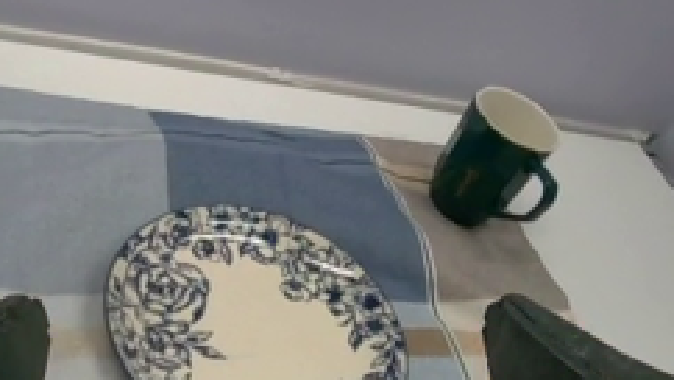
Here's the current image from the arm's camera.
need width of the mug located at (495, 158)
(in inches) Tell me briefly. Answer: Somewhere near 4.2 inches.
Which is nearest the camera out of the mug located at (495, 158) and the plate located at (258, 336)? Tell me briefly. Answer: Going with the plate.
